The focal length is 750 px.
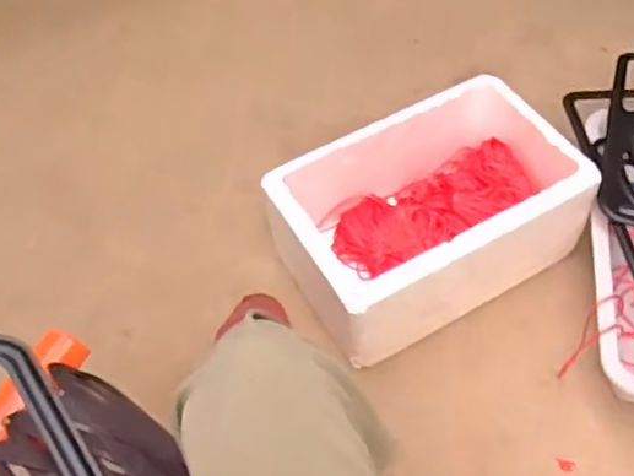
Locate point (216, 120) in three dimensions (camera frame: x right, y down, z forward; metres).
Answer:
(-0.162, -0.190, 1.226)

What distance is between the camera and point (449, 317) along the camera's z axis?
2.939 ft

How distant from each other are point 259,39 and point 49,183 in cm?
47.5

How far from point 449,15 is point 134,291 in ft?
2.418

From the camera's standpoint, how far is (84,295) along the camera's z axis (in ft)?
3.298

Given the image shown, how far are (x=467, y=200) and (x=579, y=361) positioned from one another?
234 mm

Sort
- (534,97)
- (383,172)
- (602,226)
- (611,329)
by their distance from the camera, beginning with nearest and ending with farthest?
(611,329) → (602,226) → (383,172) → (534,97)

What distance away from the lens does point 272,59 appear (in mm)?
1295

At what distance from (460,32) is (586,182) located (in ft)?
1.795

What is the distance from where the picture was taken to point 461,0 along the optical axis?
1369 millimetres

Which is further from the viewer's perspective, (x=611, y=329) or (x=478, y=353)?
(x=478, y=353)

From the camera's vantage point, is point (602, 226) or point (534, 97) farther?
point (534, 97)

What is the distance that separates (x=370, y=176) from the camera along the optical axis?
94.6 cm

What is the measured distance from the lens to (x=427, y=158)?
978 mm

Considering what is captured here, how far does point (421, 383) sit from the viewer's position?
33.71 inches

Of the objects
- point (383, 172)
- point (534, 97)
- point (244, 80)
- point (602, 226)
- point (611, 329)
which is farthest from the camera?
point (244, 80)

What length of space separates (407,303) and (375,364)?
0.311ft

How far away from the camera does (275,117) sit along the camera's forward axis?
1185 mm

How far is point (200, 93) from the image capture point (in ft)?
4.116

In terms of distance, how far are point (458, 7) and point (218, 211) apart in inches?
25.33

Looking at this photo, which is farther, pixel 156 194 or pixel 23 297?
pixel 156 194

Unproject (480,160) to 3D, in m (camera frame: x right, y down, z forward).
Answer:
(0.210, -0.100, 0.957)

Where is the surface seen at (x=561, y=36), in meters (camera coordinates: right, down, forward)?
(0.412, -0.341, 1.245)
